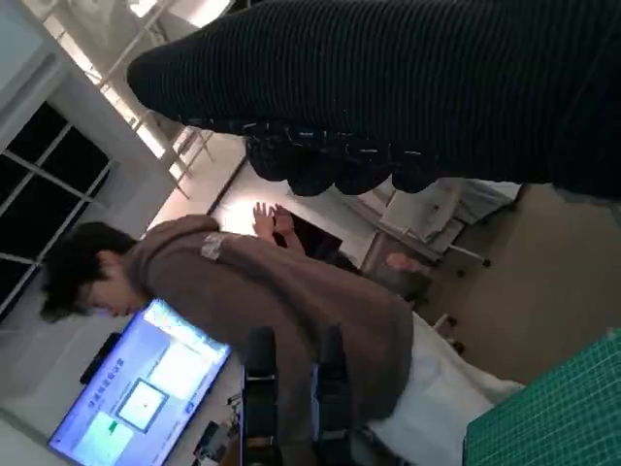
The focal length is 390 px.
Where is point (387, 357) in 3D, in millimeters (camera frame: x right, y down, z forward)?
(127, 205, 632)

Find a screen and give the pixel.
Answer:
(147, 384)

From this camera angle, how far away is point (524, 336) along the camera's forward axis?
1.94 metres

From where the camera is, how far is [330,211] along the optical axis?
15.619ft

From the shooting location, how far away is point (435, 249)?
391.4 cm

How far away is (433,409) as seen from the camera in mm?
634

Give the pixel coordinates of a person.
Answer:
[252, 300]

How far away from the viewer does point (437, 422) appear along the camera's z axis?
0.63 metres

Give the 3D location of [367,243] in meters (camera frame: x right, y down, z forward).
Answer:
(0.690, 0.139, 4.681)

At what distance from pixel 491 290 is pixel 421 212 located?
3.708ft

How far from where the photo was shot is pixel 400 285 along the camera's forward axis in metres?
4.11

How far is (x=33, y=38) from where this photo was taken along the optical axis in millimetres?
1819

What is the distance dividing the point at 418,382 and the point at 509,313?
1822 mm

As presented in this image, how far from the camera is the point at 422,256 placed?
4153 mm
